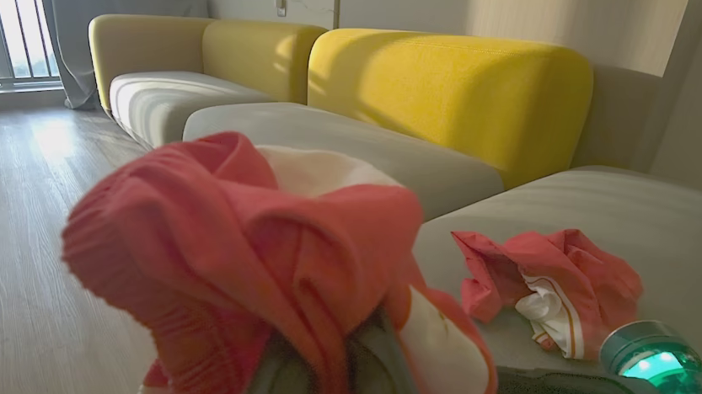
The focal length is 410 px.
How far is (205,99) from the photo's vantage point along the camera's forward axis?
1.762 metres

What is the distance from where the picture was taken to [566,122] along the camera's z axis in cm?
119.8

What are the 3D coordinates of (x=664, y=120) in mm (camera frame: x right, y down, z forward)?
(972, -237, 1290)

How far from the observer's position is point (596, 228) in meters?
0.749

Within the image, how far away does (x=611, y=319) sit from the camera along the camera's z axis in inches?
17.61

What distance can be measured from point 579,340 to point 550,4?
1219 mm

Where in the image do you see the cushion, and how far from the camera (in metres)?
(683, 247), 0.712 metres

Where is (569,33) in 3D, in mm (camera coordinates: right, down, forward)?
(665, -501, 1287)

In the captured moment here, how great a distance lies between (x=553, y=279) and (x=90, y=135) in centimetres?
265.2

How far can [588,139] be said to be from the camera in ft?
4.267

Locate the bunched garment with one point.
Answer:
[244,264]

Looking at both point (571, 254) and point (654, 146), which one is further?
point (654, 146)

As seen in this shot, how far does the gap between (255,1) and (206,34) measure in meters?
0.377

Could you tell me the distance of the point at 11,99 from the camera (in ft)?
9.267

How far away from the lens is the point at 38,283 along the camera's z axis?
1078 mm

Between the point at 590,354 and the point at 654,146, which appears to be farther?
the point at 654,146

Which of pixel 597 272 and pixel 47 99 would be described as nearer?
pixel 597 272

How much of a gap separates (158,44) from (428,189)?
7.394 ft

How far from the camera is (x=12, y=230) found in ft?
4.370
